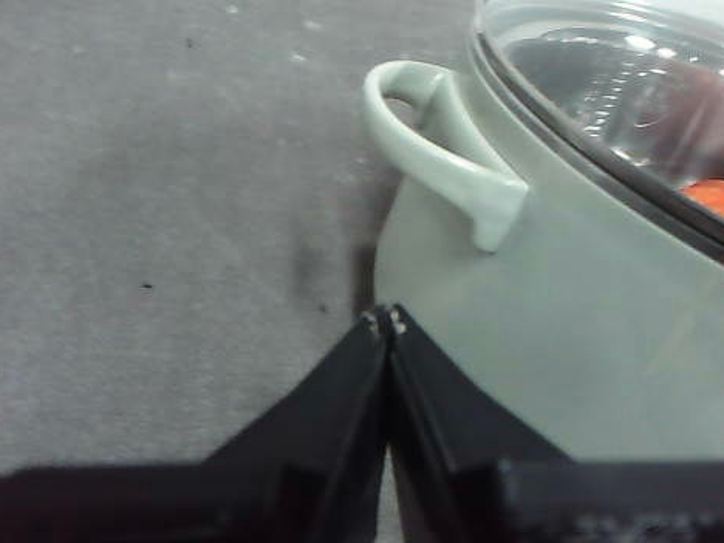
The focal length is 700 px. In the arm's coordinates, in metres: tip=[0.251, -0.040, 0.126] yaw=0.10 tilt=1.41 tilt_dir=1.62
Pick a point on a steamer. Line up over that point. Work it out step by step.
Steamer: pixel (607, 310)
Where the gripper would land: below the picture
Offset right in the picture ≈ 0.061 m
Offset up in the picture ≈ 0.038 m
Picture right, in the arm's axes = (cos(yaw), sin(yaw)) = (cos(0.10), sin(0.10)) = (0.995, 0.100)
Picture up, in the arm's axes = (-sin(yaw), cos(yaw)) = (-0.100, 0.995)
Move = offset right · picture right + offset up · picture up = 0.061 · (0.995, 0.100) + 0.038 · (-0.100, 0.995) = (0.057, 0.044) m
New position = tip + move = (0.251, -0.040) + (0.057, 0.044) = (0.308, 0.004) m
Length of the move = √(0.057² + 0.044²) = 0.072 m
Lined up already (within 0.02 m)? 0.072 ≥ 0.02, so no
